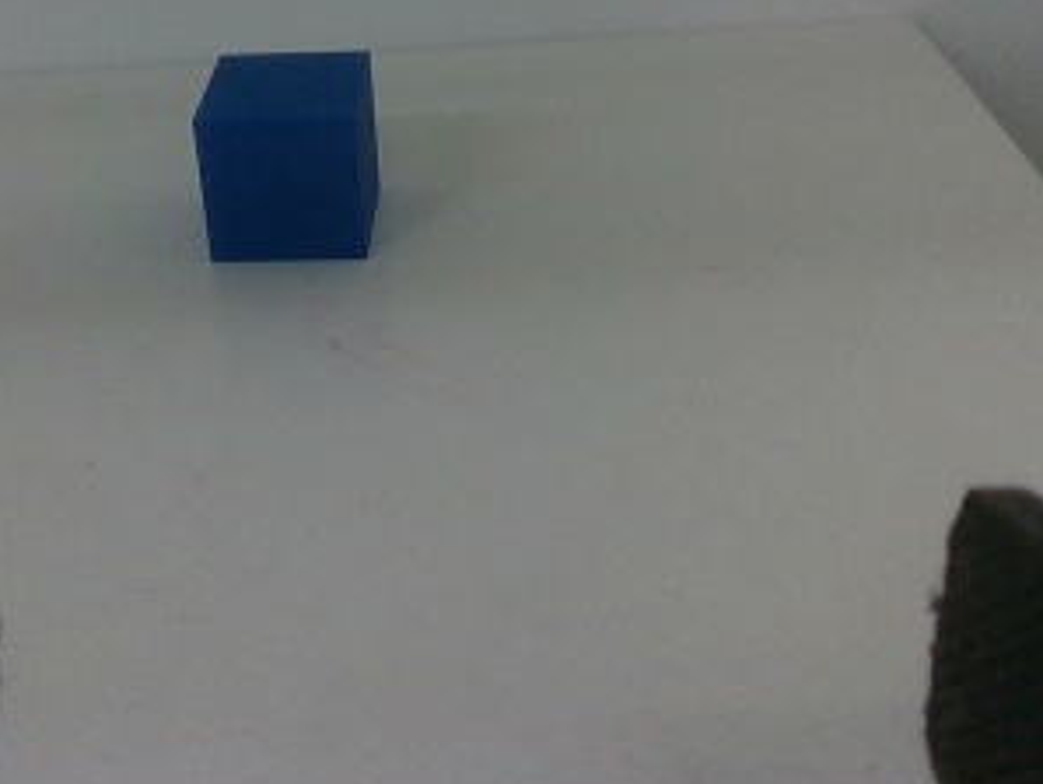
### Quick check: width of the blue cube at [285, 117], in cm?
Approximately 5.4cm.

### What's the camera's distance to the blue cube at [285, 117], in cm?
It's 46.8cm away.

